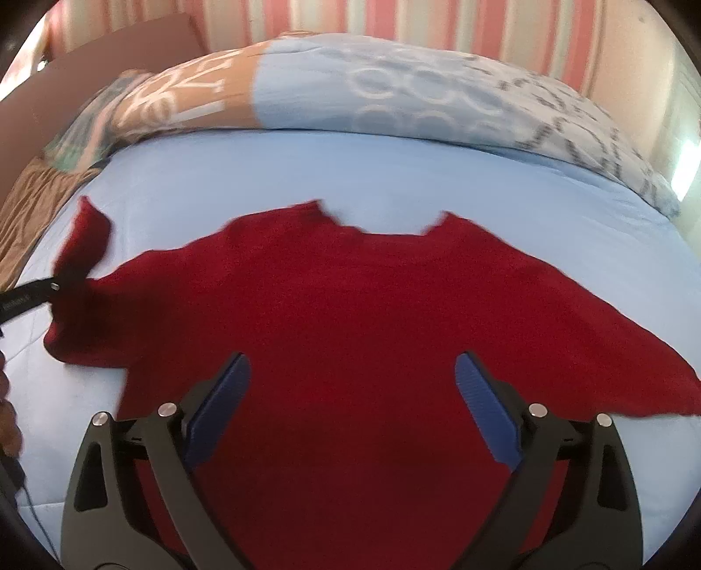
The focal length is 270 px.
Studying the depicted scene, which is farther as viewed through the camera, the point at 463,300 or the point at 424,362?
the point at 463,300

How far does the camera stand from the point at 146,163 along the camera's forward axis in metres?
0.44

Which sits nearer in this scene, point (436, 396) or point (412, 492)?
point (412, 492)

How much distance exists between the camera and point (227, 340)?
0.629 feet

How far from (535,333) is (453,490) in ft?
0.48

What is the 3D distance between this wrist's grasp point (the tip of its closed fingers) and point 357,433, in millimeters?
66

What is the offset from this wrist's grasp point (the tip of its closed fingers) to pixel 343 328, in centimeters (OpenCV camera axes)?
(-0.7, -0.1, 7.1)

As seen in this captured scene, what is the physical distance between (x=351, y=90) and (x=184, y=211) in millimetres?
339

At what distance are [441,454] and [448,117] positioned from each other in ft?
1.56

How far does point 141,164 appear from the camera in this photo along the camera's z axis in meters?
0.44

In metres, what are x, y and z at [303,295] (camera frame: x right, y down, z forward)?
(-0.038, 0.012, 0.217)

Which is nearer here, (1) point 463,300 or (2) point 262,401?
(2) point 262,401

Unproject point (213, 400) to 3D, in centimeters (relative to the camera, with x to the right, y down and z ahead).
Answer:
(-4.6, 4.0, 7.6)

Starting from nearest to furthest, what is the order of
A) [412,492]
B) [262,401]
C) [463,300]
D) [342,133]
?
[412,492] < [262,401] < [463,300] < [342,133]

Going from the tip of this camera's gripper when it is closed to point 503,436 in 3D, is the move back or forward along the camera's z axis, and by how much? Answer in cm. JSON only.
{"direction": "back", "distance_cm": 6.6}

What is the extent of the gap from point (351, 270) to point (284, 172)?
0.21m

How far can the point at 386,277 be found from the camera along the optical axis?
23.1 centimetres

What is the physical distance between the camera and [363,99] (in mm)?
394

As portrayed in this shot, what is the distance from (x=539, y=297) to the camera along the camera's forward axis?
21.6 centimetres

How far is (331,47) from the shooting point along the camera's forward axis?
1.292ft

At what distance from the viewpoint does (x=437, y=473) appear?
0.444 feet

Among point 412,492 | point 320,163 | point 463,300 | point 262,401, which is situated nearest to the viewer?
point 412,492

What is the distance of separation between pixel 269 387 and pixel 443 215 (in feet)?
0.76

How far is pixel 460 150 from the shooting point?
16.28 inches

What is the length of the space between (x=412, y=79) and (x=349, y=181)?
0.834ft

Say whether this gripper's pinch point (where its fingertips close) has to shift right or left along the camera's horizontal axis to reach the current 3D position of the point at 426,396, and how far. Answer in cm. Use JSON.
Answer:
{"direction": "right", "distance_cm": 5.0}

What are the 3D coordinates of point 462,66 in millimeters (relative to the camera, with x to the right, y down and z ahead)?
(255, -488, 434)
